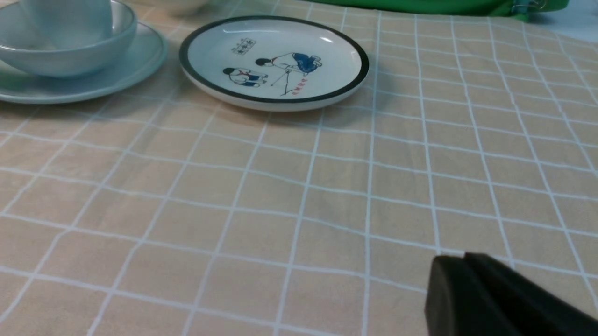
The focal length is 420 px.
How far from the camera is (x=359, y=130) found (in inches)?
15.42

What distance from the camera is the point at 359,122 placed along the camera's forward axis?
0.401 meters

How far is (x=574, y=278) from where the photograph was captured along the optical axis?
28.8 cm

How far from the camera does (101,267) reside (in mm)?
259

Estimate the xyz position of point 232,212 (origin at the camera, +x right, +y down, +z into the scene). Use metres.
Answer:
(-0.054, 0.026, 0.302)

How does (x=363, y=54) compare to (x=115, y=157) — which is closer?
(x=115, y=157)

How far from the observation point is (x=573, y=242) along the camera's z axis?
0.313 metres

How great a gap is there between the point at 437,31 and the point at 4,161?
51.0cm

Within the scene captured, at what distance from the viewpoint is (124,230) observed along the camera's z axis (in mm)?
282

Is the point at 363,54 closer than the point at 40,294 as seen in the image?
No

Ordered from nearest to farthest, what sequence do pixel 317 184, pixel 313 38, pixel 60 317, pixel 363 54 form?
pixel 60 317 < pixel 317 184 < pixel 363 54 < pixel 313 38

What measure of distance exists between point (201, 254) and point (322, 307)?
8.5 cm

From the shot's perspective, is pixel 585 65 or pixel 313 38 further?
pixel 585 65

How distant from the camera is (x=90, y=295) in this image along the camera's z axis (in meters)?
0.246

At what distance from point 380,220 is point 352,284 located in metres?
0.062

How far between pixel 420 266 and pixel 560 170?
0.188m

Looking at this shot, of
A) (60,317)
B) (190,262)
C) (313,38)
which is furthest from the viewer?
(313,38)

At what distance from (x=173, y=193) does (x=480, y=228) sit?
0.228m

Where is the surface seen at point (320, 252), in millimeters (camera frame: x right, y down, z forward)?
(9, 51, 284)

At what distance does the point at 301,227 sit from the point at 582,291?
19.1cm

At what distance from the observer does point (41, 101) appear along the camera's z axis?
1.149 ft

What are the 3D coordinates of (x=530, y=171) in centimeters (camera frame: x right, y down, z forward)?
(19.4, -0.4, 37.2)

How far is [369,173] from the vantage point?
1.144 ft
